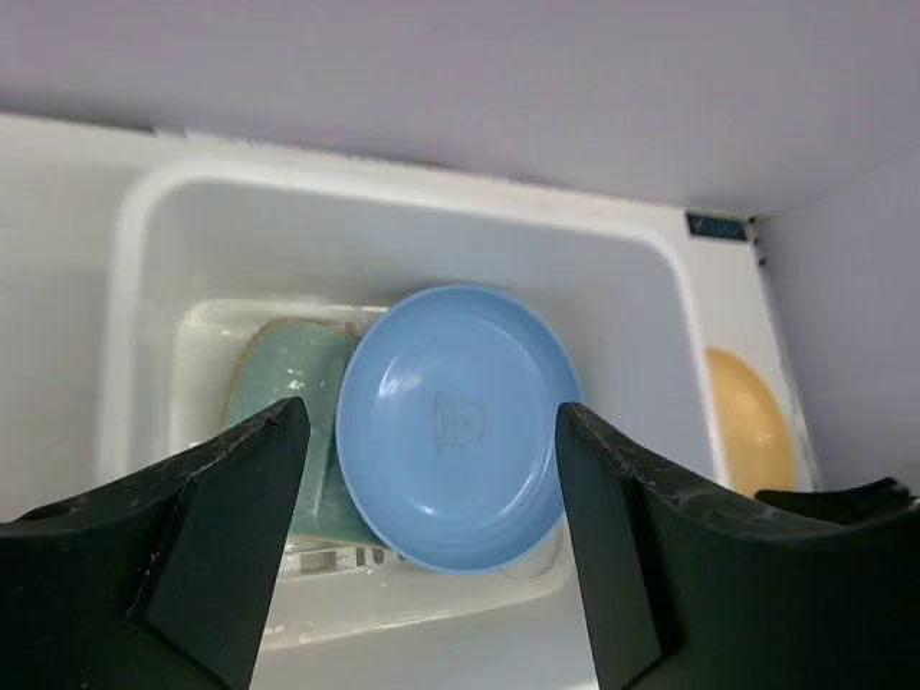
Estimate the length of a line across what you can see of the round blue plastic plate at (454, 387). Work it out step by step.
Real size: about 18.6 cm
Opposite edges: (432, 567), (478, 288)
Size in pixels = sqrt((478 - 432)^2 + (567 - 288)^2) = 283 px
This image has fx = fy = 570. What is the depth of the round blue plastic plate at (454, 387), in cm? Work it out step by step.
Depth = focal length * real size / size in pixels = 570 * 18.6 / 283 = 37.5 cm
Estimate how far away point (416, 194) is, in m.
0.30
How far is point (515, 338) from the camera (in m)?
0.40
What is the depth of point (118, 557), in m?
0.07
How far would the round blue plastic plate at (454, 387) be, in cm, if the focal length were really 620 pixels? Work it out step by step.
Depth = focal length * real size / size in pixels = 620 * 18.6 / 283 = 40.7 cm
